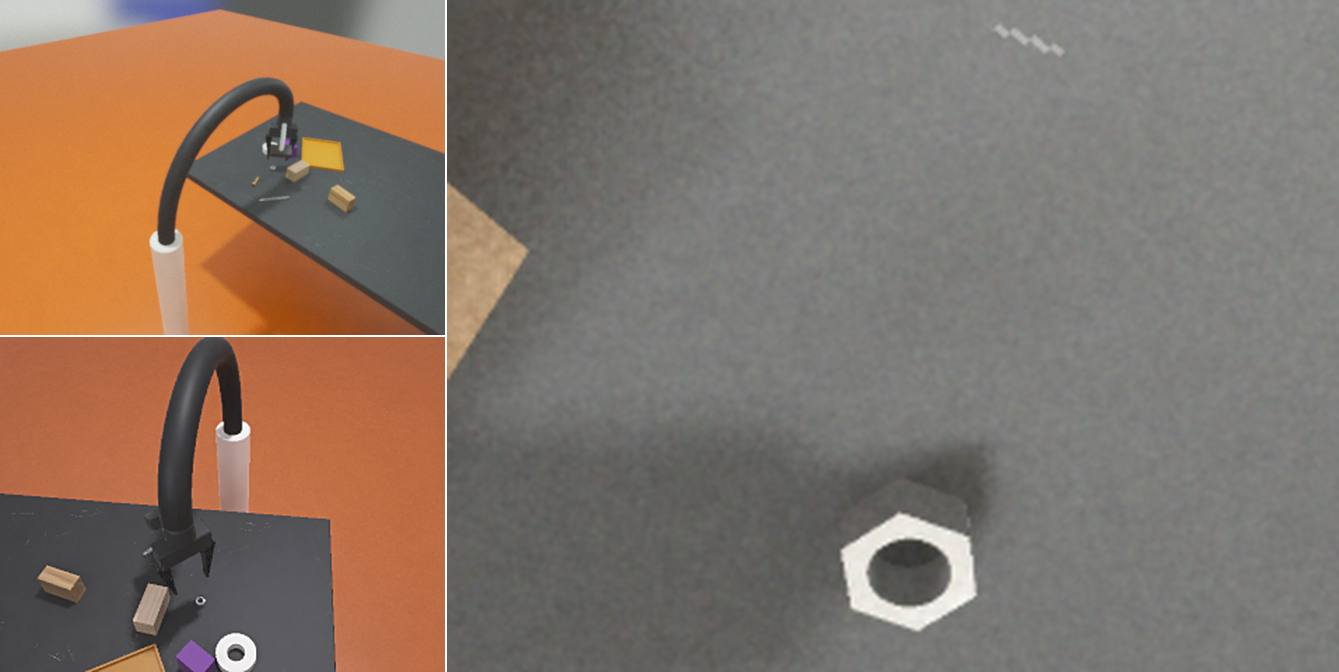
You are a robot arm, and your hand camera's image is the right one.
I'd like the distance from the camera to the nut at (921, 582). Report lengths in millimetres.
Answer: 171
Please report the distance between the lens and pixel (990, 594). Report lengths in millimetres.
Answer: 177
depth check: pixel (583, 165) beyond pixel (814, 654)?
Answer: No
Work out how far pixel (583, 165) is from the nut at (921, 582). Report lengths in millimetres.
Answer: 68
